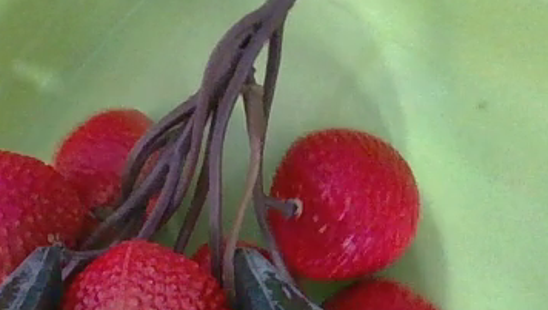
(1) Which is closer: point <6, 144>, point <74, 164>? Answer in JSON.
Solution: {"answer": "point <74, 164>"}
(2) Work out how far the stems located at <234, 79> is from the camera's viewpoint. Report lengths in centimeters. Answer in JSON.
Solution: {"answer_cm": 15.0}
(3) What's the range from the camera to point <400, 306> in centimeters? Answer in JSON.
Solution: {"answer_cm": 16.9}
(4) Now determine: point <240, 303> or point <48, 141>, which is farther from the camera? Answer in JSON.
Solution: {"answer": "point <48, 141>"}
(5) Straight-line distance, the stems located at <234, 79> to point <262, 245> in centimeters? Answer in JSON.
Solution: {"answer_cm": 4.7}
